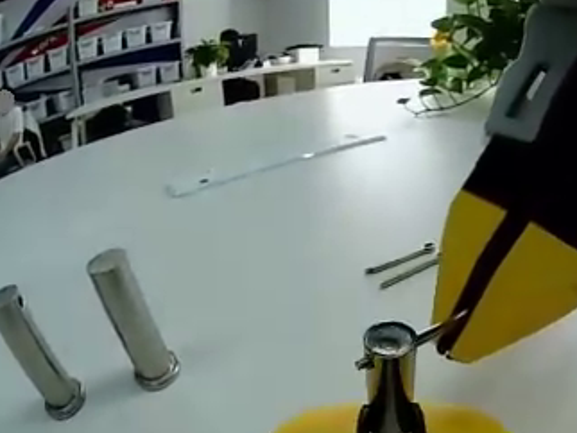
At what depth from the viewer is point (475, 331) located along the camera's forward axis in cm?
9.2

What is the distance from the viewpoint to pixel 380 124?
0.597 meters

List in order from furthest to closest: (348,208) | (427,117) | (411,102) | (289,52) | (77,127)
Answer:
(289,52)
(77,127)
(411,102)
(427,117)
(348,208)

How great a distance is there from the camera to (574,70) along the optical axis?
88mm

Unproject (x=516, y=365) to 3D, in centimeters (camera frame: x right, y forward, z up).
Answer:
(10.0, 13.8, -6.8)

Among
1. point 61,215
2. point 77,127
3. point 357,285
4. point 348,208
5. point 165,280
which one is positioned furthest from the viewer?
point 77,127

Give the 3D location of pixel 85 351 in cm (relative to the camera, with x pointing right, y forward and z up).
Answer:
(-12.5, 19.1, -7.4)

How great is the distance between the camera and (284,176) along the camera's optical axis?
0.408m

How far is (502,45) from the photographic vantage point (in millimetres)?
588

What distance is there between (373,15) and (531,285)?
4010 millimetres

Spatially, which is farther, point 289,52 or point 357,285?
point 289,52

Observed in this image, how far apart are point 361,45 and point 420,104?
3407 millimetres

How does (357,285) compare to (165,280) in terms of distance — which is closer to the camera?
(357,285)

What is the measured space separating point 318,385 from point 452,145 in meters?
0.399

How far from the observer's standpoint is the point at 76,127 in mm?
2590

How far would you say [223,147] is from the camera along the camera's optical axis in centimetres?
55.6

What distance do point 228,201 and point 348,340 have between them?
8.64 inches

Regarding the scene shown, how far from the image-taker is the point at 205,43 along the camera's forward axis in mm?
3061

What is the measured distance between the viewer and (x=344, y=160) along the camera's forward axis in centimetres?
43.4

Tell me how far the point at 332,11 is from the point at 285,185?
4.328m

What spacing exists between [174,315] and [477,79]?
66.7 cm

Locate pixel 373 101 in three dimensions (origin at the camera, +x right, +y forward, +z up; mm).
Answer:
(186, 827, 267)

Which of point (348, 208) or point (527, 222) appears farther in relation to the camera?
point (348, 208)
